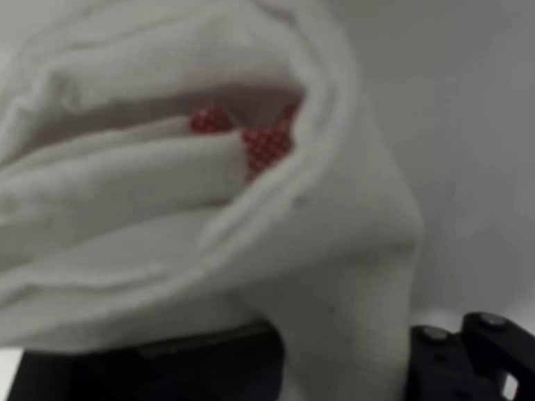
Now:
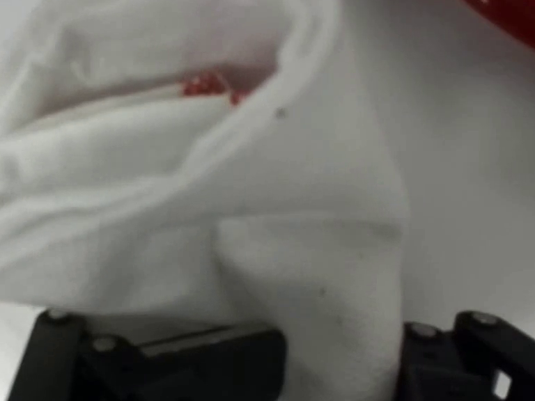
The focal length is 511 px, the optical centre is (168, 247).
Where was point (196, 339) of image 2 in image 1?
moved
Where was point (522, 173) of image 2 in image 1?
out of view
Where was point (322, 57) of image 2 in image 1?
moved
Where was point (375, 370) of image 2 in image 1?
moved
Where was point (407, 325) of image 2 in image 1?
on the gripper
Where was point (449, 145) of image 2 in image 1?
out of view
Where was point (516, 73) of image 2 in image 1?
out of view
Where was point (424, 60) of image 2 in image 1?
out of view
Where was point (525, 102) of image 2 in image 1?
out of view
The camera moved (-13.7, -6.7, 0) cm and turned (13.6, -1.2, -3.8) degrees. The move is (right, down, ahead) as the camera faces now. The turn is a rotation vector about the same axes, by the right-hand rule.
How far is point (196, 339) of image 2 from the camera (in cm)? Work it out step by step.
In image 1: it moved, so can't triangulate
Depth by eye ≈ 12.9 cm
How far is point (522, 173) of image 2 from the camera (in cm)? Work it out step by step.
In image 1: out of view, so can't triangulate
Depth by eye ≈ 15.0 cm
